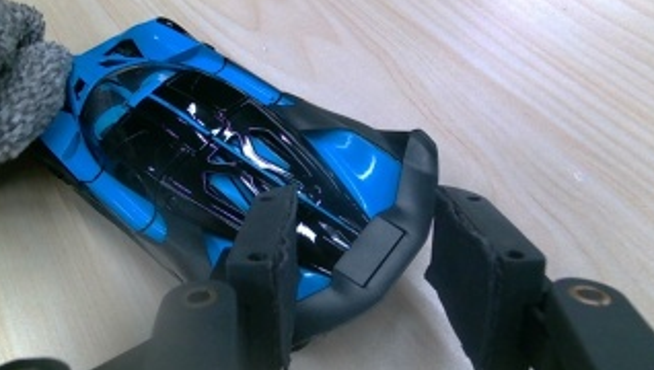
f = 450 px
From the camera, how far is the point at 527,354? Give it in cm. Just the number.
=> 7.2
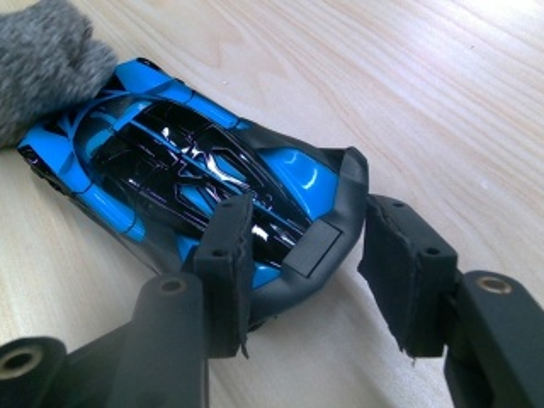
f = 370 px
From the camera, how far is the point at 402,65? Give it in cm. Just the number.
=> 18.3
